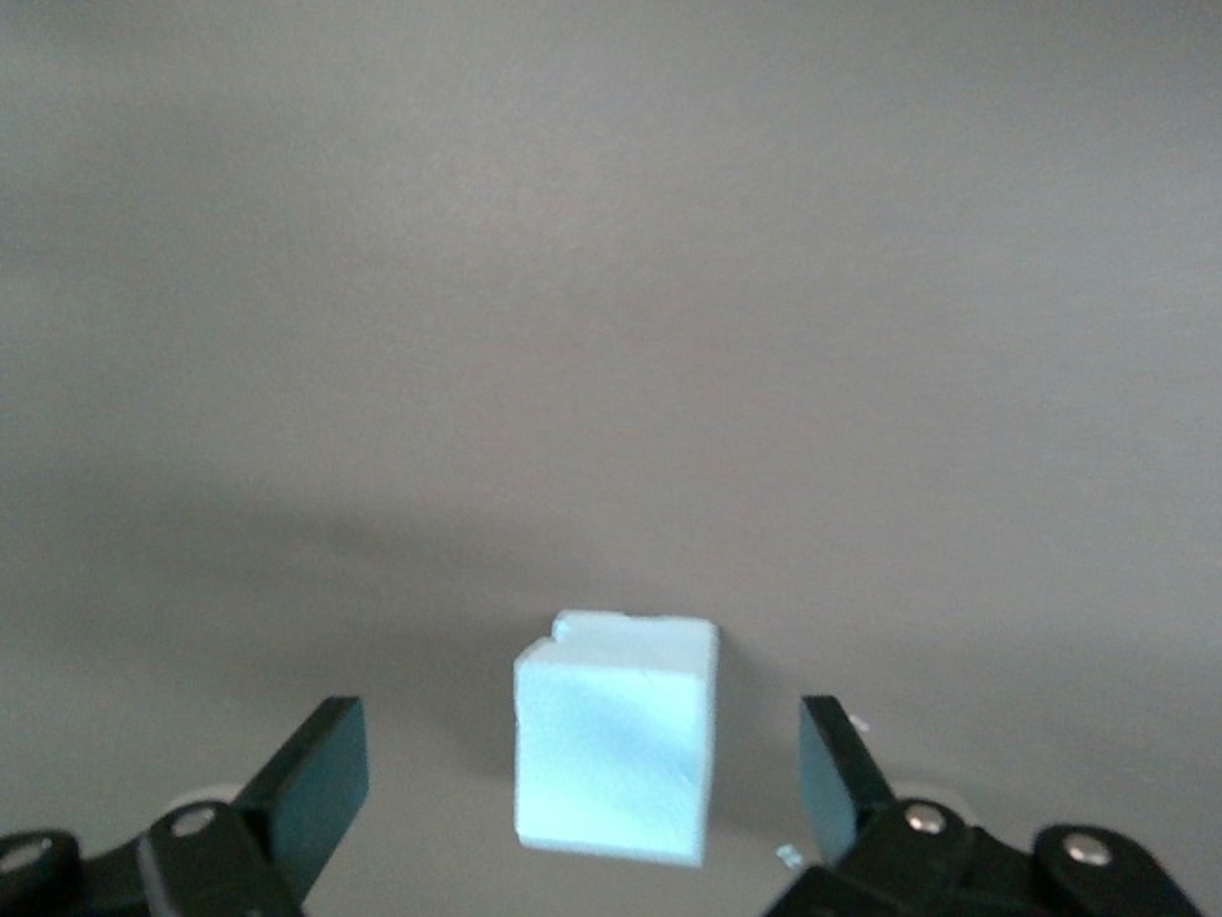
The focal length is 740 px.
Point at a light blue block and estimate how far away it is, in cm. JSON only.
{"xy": [613, 696], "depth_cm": 22.8}
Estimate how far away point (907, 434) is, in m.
0.264
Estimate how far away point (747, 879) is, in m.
0.284
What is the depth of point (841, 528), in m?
0.270
